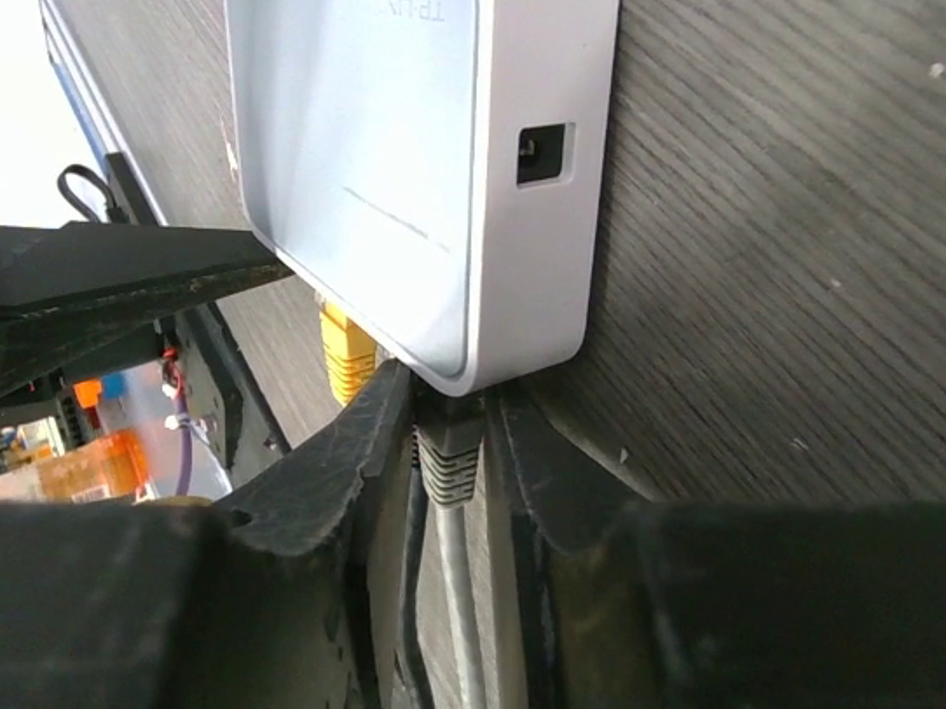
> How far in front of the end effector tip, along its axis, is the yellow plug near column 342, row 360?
0.018 metres
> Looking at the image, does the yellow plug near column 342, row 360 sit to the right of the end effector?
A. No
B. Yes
A
